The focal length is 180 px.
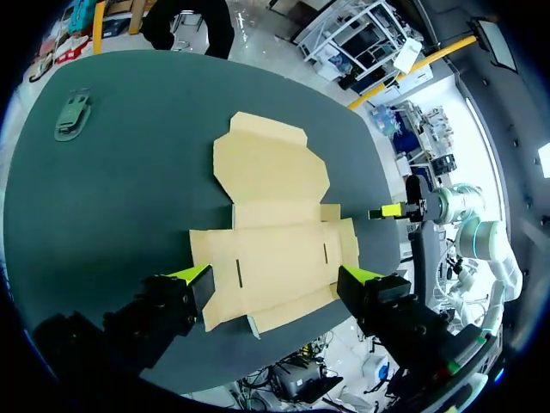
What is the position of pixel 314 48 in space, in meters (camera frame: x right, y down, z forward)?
(0.604, -2.452, 2.096)

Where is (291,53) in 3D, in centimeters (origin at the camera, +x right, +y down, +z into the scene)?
(24.0, -231.2, 214.0)

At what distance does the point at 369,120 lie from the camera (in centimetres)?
299.1

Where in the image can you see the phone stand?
(73, 116)

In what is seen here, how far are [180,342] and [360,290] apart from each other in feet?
0.840

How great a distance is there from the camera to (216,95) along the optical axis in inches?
12.19

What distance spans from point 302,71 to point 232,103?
2468mm

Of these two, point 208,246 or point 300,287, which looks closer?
point 208,246

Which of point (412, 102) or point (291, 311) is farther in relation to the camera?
point (412, 102)

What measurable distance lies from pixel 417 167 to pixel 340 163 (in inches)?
162.15

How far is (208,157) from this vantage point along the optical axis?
27.4 centimetres

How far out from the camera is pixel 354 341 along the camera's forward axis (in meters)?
1.400

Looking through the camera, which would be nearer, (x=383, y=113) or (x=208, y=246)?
(x=208, y=246)

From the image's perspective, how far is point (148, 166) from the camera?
0.216 metres

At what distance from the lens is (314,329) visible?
0.299 metres

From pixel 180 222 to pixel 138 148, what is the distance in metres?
0.135

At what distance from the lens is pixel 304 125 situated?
1.426 feet

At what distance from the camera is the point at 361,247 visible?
44.0cm
